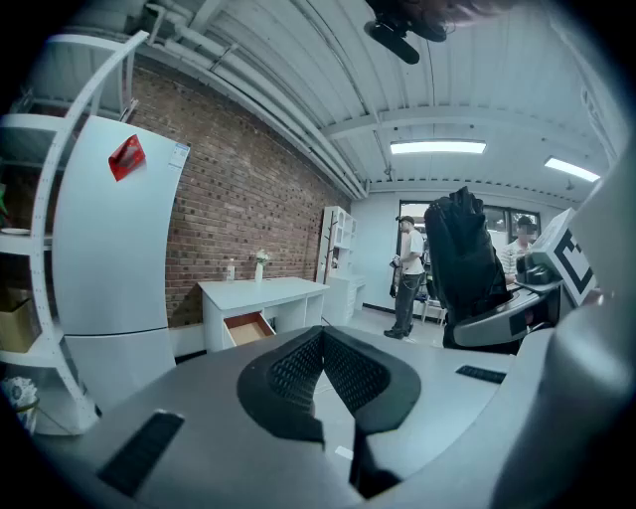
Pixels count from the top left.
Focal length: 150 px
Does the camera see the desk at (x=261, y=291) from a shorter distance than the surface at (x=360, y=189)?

yes

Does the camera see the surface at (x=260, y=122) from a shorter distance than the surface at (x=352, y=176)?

yes

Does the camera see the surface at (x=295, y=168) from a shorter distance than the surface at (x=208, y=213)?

no

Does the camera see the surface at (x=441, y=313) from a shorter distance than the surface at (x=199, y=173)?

no

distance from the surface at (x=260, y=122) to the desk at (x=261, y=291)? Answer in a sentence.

In the real scene, the surface at (x=260, y=122) and the desk at (x=261, y=291) are separated by 1.76 m, point to point.

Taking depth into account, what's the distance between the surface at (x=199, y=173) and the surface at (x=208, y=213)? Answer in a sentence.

The Euclidean distance from the surface at (x=199, y=173) to the surface at (x=208, y=213) measures 0.34 m.

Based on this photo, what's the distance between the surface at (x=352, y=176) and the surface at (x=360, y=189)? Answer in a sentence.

Measured point to point, the surface at (x=352, y=176) and the surface at (x=360, y=189) are 0.48 m apart.

